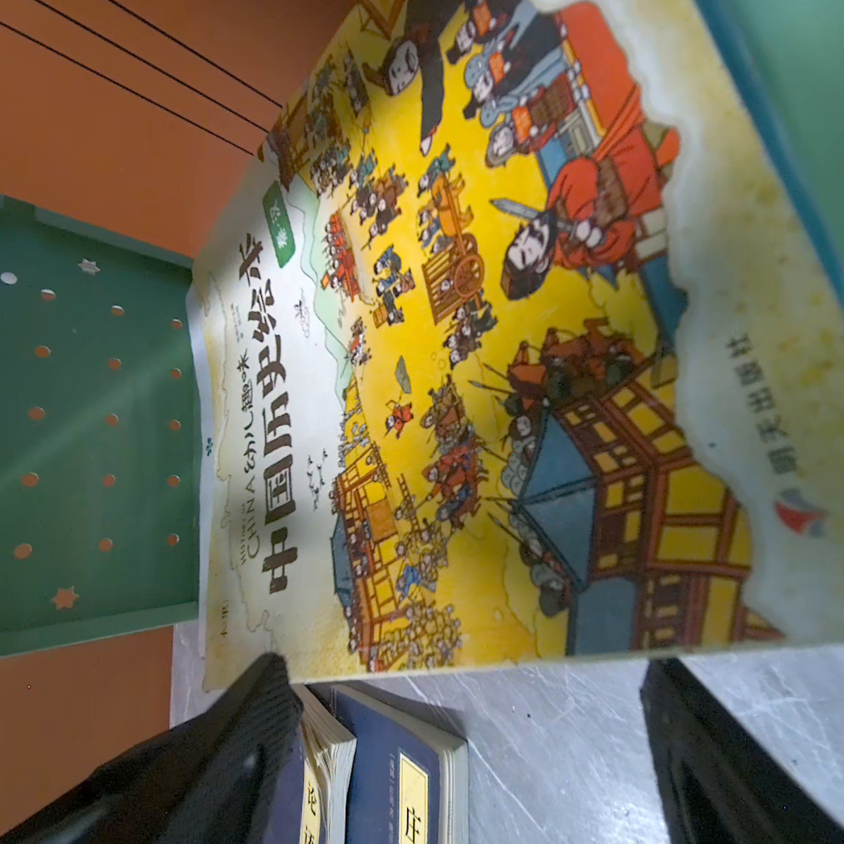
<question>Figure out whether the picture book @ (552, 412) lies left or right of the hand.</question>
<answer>right</answer>
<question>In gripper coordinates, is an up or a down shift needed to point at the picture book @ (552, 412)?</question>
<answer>up</answer>
